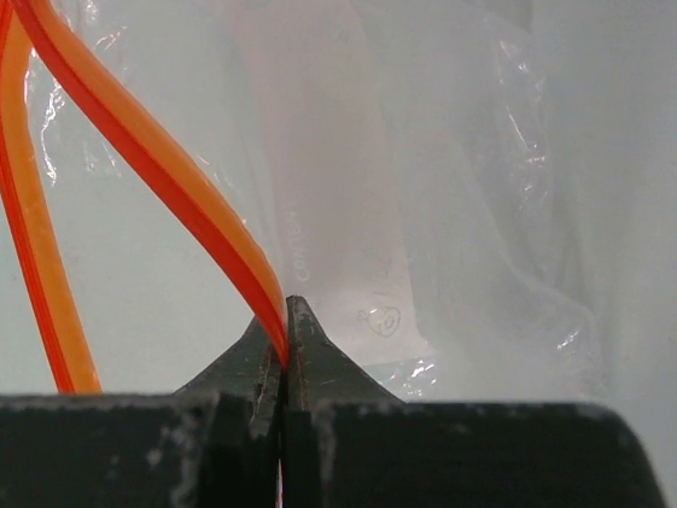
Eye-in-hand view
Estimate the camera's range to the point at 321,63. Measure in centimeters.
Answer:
Roughly 30.3 cm from the viewpoint.
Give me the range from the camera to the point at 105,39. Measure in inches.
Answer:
11.6 in, roughly.
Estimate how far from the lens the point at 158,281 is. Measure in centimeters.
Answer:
Its depth is about 30.7 cm.
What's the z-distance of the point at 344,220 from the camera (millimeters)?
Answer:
Around 311 mm.
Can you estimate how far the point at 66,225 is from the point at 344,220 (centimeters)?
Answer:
Around 16.9 cm.
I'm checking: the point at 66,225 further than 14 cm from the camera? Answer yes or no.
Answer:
yes
